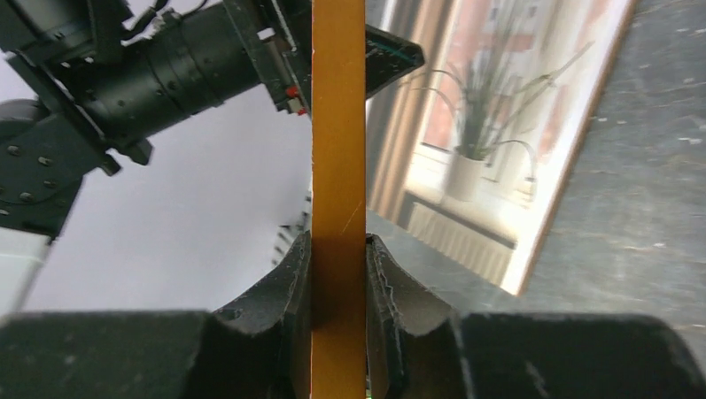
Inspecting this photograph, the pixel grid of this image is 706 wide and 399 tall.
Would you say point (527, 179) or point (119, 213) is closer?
point (527, 179)

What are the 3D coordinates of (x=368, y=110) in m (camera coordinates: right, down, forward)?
(0.021, -0.126, 0.541)

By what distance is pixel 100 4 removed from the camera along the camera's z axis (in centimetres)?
20.2

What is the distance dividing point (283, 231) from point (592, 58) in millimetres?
564

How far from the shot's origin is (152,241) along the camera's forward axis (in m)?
0.62

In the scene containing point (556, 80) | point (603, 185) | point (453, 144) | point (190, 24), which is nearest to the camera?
point (190, 24)

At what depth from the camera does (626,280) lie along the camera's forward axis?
29.2 centimetres

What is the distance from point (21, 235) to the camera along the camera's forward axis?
219mm

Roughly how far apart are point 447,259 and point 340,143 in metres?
0.32

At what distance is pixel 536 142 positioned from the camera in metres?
0.35

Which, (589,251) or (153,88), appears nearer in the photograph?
(153,88)

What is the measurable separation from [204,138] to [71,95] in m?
0.40

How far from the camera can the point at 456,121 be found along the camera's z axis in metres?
0.42

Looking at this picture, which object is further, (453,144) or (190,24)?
(453,144)

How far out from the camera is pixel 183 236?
64.5 cm

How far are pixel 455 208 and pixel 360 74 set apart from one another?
0.30 m

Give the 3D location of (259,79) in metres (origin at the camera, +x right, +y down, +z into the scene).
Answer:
(-0.058, -0.075, 0.237)

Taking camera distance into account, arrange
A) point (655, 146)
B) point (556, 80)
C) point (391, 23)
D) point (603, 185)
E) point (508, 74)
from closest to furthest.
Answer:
point (655, 146) < point (603, 185) < point (556, 80) < point (508, 74) < point (391, 23)

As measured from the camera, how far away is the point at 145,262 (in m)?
0.62

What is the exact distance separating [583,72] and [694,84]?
73mm

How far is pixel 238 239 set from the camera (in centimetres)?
70.8

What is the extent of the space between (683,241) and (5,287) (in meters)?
0.44

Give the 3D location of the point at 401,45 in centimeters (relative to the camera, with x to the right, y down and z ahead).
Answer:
(3.0, -9.6, 23.9)
